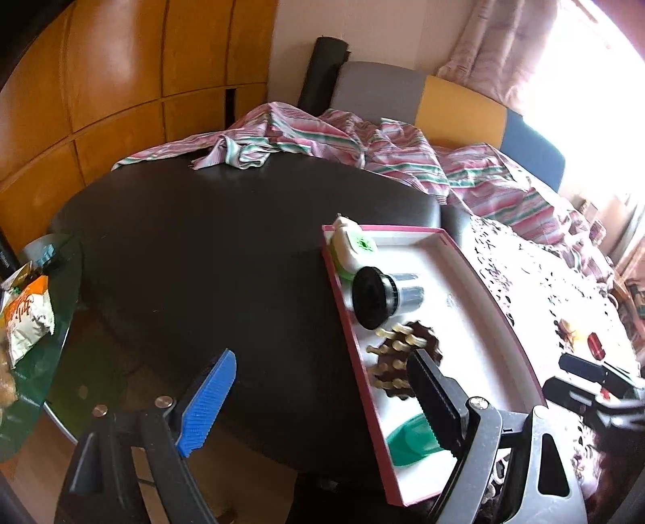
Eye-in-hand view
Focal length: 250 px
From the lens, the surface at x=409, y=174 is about 24.4 in away.
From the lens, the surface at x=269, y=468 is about 5.7 in away.
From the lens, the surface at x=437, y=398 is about 3.1 in away.
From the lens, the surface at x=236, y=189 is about 16.2 in away.
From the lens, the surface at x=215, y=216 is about 13.6 in away.
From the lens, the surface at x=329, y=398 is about 7.5 in away.
